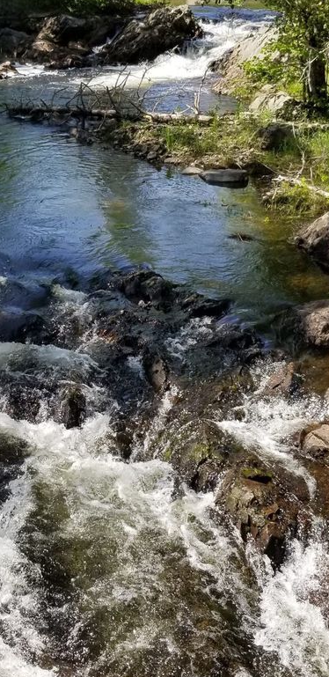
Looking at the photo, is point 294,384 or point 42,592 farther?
point 294,384

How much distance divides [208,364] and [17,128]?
566 inches

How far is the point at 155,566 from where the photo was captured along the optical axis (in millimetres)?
7226

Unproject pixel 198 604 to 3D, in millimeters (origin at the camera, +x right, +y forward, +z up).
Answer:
(311, 6892, -2517)

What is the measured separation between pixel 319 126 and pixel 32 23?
79.2ft

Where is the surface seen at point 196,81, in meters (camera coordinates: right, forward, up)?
(1.34, 26.53, 10.59)

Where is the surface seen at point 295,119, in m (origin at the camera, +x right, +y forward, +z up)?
(3.57, 17.86, 5.99)

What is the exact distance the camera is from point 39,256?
13.6m

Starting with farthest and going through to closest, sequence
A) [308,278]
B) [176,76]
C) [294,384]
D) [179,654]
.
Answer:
1. [176,76]
2. [308,278]
3. [294,384]
4. [179,654]

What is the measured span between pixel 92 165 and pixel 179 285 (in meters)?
7.73

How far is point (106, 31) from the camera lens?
112 ft

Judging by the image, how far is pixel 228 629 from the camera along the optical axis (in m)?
6.71

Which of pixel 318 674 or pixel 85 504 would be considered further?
pixel 85 504

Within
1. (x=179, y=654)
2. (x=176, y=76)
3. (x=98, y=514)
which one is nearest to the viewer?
(x=179, y=654)

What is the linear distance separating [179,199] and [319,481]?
9.59 m

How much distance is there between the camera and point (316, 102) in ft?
57.2

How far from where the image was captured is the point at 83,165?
1849 cm

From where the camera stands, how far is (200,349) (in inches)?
417

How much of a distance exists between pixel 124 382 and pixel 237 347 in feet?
6.40

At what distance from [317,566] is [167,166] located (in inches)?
518

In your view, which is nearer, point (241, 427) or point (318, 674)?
point (318, 674)

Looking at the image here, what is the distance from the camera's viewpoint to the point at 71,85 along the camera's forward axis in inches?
1032

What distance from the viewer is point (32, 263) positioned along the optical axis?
1332cm
